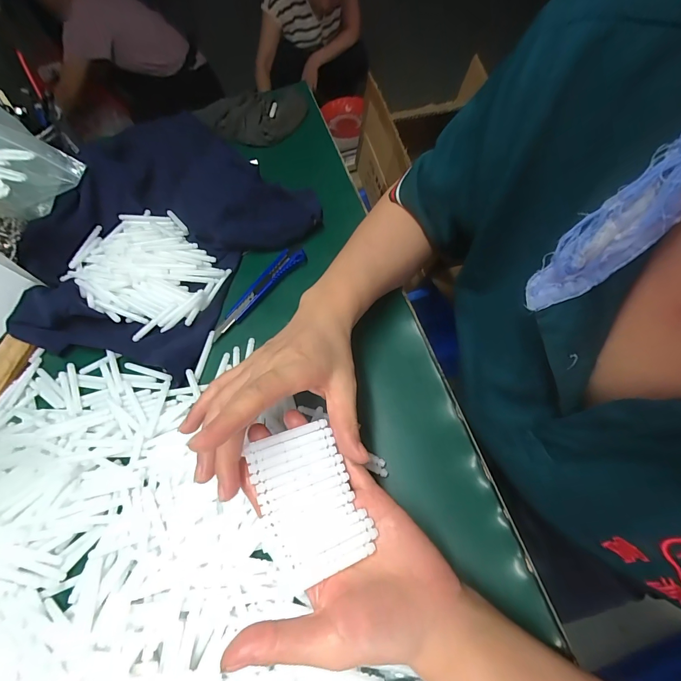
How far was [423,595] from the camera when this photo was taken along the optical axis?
19.3 cm

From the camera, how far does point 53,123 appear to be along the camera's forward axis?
0.410m

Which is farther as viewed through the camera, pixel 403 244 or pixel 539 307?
pixel 403 244

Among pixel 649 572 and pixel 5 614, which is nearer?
pixel 649 572

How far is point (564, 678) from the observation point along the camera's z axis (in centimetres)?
18.8

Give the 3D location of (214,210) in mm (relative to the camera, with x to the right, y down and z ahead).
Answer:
(-142, -147, 402)

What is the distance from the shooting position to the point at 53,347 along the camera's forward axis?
366mm

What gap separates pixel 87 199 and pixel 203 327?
212 mm

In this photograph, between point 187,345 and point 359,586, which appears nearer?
point 359,586

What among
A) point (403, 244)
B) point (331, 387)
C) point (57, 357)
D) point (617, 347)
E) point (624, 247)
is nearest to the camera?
point (624, 247)

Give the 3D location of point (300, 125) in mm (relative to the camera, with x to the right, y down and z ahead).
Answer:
(-57, -309, 514)

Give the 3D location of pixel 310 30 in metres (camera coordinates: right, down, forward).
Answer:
(-0.107, -1.108, 1.278)

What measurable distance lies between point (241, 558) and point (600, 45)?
36.3cm

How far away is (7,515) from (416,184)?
0.442 meters

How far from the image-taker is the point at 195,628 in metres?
0.242

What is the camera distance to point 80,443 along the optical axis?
308 millimetres

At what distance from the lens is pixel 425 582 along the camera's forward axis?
199mm

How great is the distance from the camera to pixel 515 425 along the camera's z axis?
259 mm

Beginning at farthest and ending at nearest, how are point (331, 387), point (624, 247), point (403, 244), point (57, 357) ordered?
1. point (57, 357)
2. point (403, 244)
3. point (331, 387)
4. point (624, 247)

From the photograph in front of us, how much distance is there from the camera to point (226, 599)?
0.251m

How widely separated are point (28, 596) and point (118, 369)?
0.609ft

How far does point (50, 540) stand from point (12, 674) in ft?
0.258

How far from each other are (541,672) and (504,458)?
0.407 feet
